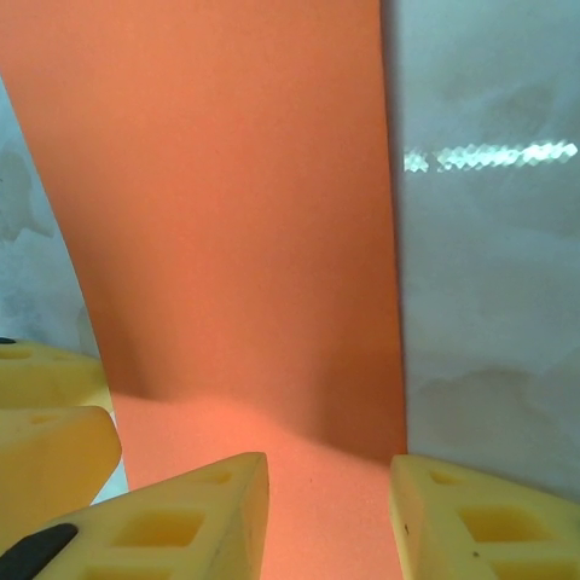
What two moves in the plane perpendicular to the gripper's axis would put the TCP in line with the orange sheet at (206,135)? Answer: left 2.6 cm, then up 6.0 cm
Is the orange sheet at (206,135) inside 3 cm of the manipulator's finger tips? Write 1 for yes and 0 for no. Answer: 0
